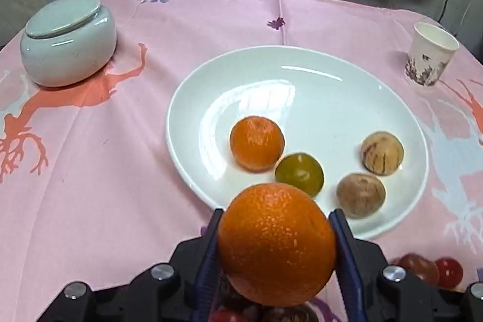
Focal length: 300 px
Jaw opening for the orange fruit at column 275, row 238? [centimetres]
about 3.8 cm
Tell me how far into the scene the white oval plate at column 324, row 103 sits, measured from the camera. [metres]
about 0.342 m
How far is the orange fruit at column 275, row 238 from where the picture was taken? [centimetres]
about 8.4 cm
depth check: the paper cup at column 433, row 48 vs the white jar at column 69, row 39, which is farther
the paper cup
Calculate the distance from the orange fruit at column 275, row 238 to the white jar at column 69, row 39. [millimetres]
about 332 mm
